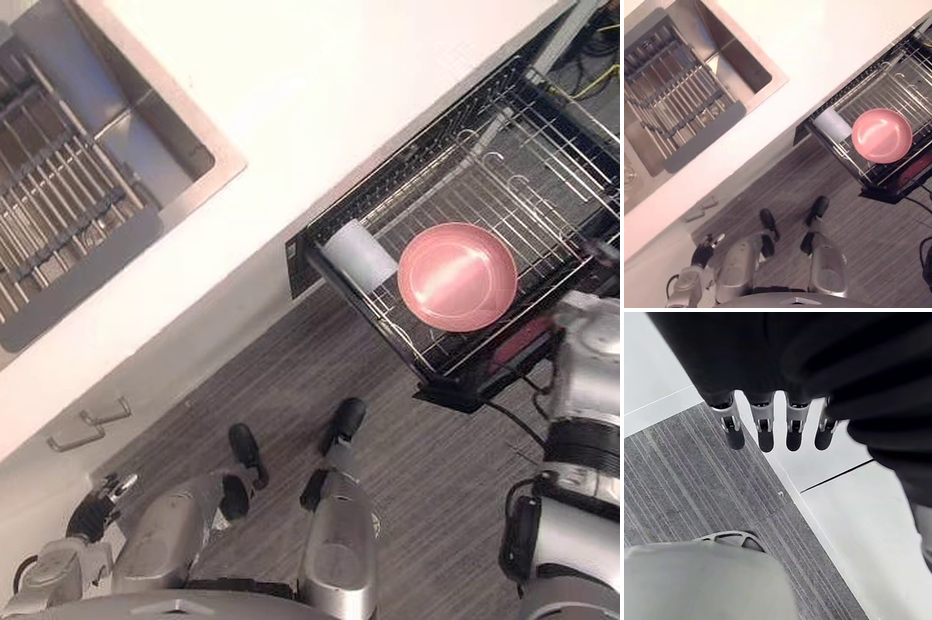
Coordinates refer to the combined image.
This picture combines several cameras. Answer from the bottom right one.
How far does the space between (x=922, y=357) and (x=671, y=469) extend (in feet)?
2.142

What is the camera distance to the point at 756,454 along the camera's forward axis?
0.644 m

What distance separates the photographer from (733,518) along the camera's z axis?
23.51 inches

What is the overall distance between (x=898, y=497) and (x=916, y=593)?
0.585 feet

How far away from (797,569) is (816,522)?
0.590ft

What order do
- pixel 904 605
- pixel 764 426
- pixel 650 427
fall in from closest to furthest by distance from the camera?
pixel 764 426, pixel 904 605, pixel 650 427

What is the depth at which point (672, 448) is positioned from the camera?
0.608m

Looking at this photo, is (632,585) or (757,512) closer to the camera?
(632,585)

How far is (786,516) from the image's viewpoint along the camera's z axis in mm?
623

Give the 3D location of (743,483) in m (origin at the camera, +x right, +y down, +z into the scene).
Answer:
(-0.108, 0.053, 0.621)

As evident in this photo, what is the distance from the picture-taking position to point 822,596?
59.6cm

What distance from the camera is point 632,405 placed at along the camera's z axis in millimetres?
489

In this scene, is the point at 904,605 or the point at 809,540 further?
the point at 809,540

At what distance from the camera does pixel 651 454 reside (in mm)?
596

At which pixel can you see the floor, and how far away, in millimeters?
[674,479], 593 millimeters

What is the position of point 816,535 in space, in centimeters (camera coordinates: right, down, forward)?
(12.4, 22.4, 61.9)

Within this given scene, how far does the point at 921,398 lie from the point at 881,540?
26.2cm

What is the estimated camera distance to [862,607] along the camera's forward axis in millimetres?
605
